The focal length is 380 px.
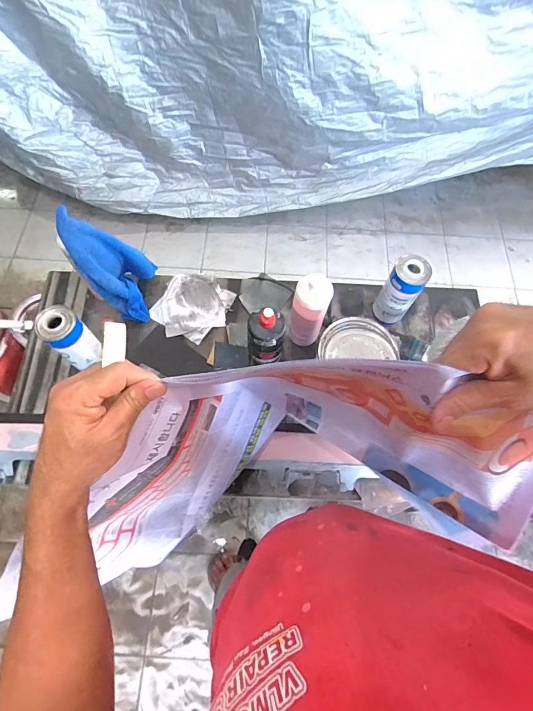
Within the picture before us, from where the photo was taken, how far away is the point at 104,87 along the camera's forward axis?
1539 millimetres

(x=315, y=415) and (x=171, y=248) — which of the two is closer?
(x=315, y=415)

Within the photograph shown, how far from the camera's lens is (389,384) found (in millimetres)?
342

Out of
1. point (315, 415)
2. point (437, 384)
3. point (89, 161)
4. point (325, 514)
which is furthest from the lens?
point (89, 161)

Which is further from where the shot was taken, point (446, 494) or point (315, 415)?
point (315, 415)

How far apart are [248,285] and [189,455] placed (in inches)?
27.83

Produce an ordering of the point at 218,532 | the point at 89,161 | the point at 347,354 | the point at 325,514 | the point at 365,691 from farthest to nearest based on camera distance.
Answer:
1. the point at 89,161
2. the point at 218,532
3. the point at 347,354
4. the point at 325,514
5. the point at 365,691

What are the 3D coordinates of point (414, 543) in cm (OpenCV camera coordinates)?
(13.9, 17.7, 35.8)

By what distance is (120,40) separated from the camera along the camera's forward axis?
1.478 metres

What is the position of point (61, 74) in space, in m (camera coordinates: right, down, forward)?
(-0.850, -1.164, 1.577)

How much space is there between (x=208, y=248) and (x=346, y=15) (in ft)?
3.572

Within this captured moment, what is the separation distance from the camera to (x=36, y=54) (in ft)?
5.068

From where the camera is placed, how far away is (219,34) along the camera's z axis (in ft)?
4.520

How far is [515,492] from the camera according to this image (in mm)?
419

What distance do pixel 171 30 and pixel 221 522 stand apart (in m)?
1.852

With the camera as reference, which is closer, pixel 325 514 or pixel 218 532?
pixel 325 514

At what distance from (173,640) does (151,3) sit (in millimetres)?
2235

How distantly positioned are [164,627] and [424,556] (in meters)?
1.305

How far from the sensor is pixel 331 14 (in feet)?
4.219

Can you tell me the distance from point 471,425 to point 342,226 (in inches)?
79.12

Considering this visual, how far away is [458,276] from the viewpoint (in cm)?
212.3

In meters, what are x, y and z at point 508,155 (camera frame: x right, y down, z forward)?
(1.214, -1.005, 1.910)

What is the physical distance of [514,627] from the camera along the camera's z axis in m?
0.235
